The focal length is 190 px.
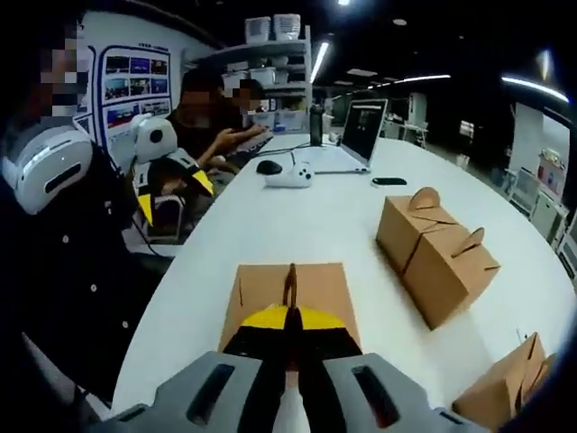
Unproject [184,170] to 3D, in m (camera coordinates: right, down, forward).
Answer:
(-0.174, -0.077, 0.265)

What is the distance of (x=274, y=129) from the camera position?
78.77 inches

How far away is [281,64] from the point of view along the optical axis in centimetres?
266.2

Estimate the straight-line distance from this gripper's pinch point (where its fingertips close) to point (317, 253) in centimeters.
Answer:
16.9

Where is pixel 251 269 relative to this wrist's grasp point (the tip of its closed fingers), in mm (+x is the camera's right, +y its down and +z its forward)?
(-48, -10, 34)

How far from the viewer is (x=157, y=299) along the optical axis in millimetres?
212

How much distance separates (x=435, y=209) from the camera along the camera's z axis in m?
0.230

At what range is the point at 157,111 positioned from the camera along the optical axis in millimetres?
1347

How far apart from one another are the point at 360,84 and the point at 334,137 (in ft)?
17.537

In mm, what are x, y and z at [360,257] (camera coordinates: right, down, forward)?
(105, 62, 279)

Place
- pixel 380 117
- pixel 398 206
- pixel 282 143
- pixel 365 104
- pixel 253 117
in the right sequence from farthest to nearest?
pixel 253 117, pixel 282 143, pixel 365 104, pixel 380 117, pixel 398 206

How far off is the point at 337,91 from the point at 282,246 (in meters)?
6.298

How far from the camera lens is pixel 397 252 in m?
0.248

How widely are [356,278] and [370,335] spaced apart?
0.088 m

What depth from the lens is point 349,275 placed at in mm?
251

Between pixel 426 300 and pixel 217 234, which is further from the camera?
pixel 217 234

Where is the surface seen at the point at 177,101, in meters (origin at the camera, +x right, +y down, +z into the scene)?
(-1.349, -1.356, 1.618)

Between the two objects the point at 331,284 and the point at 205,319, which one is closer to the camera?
the point at 331,284

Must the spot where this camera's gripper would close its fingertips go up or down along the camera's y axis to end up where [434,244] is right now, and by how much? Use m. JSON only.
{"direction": "up", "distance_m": 0.025}

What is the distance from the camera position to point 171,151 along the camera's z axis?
0.880 ft

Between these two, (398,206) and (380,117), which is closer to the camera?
(398,206)

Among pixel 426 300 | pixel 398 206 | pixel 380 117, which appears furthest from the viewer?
pixel 380 117

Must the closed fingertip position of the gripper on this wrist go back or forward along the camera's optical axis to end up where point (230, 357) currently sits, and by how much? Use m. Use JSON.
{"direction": "back", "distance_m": 0.073}

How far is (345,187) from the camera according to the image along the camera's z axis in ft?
1.649

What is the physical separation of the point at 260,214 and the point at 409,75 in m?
5.841

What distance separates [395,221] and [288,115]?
6.978 ft

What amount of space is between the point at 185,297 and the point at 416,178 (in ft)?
2.417
